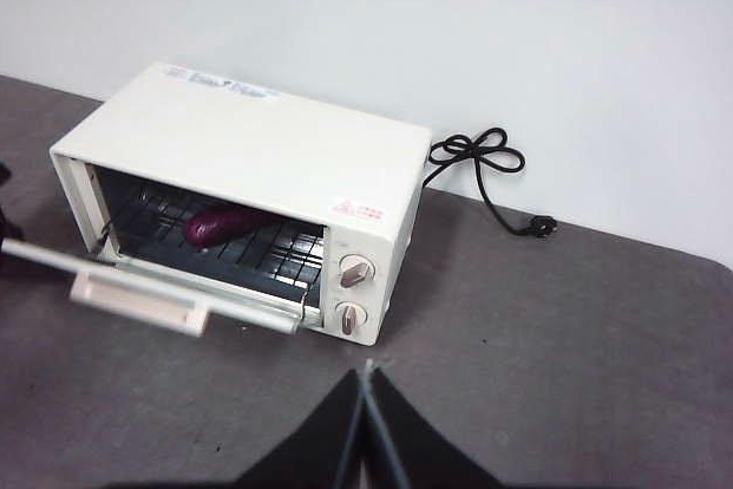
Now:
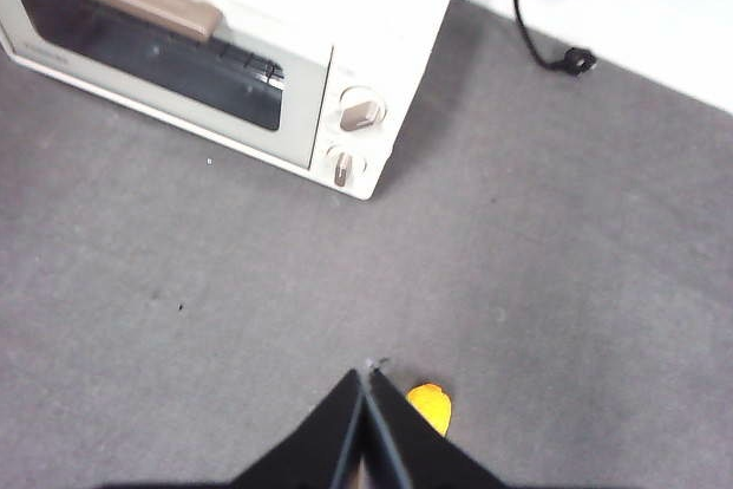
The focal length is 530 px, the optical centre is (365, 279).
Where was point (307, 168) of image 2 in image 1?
[321, 324]
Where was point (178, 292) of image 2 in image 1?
[216, 436]
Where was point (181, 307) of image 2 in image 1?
[218, 449]
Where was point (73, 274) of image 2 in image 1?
[131, 426]
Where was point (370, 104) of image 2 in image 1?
[361, 265]
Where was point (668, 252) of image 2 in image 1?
[653, 373]
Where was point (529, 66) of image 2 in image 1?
[501, 234]
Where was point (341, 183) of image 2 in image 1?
[348, 332]
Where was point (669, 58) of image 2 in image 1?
[619, 215]
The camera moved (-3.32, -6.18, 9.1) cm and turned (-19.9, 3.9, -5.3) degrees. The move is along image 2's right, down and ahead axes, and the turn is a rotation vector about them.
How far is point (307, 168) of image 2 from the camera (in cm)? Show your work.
Same point in image 1: (321, 324)
Lens distortion: small
With the camera's turn undone = (321, 324) rotated by (19.9, -3.9, 5.3) degrees = (287, 130)
Shift in y = 130 - 168 = -38 px
Pixels from centre = 130 - 279 = -149 px
Depth = (focal length * move down - pixels from centre * move ahead) / shift = (530 * (-6.18) - (-149) * 9.1) / (-38) = (-3275.4 - (-1355.9)) / (-38) = -1919.5 / (-38) = 50.5 cm
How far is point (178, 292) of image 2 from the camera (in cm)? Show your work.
Same point in image 1: (216, 436)
Lens distortion: small
With the camera's turn undone = (216, 436) rotated by (19.9, -3.9, 5.3) degrees = (177, 233)
Shift in y = 233 - 292 = -59 px
Pixels from centre = 233 - 279 = -46 px
Depth = (focal length * move down - pixels from centre * move ahead) / shift = (530 * (-6.18) - (-46) * 9.1) / (-59) = (-3275.4 - (-418.6)) / (-59) = -2856.8 / (-59) = 48.4 cm
